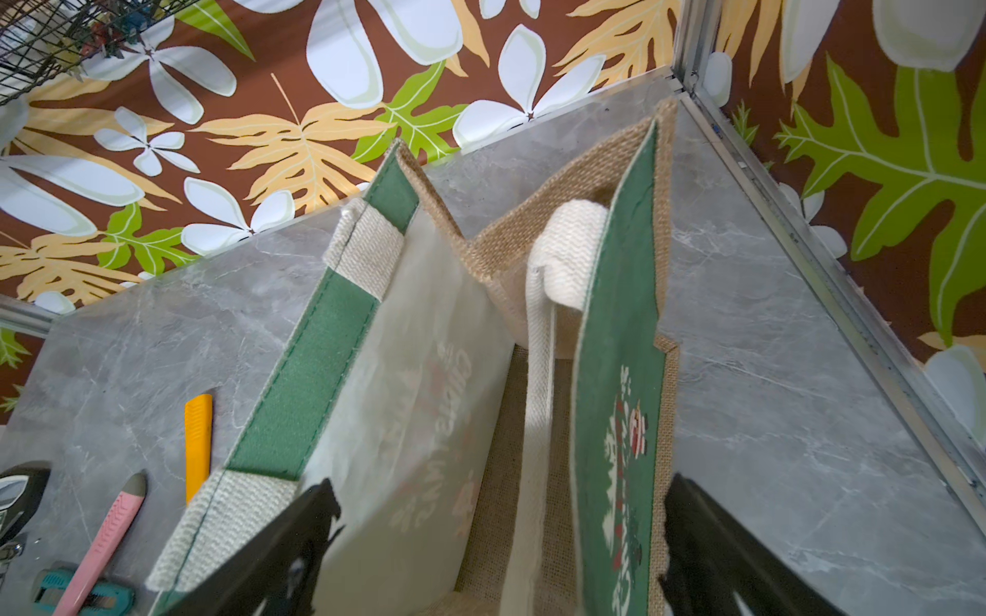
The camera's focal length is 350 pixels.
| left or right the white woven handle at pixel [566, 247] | Right |
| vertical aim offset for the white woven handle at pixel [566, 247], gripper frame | Up: 5.2 centimetres |
